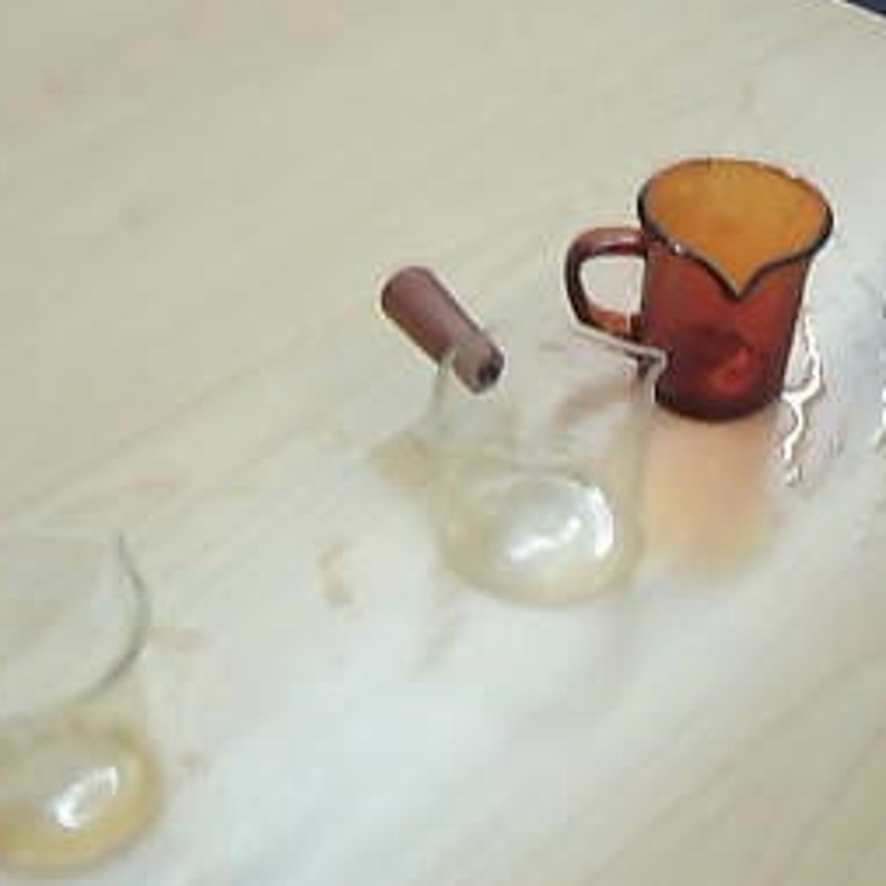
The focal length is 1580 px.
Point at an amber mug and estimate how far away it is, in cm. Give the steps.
Location: (726, 236)
Endpoints: (574, 242), (798, 311)
Span in pixels = sqrt((798 - 574)**2 + (311 - 242)**2) = 234 px
Physical span ~ 7.1 cm
Depth = focal length * physical span / span in pixels = 1580 * 7.1 / 234 = 47.9 cm
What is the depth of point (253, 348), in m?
0.51
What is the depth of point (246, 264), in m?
0.54
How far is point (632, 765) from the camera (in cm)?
41.3
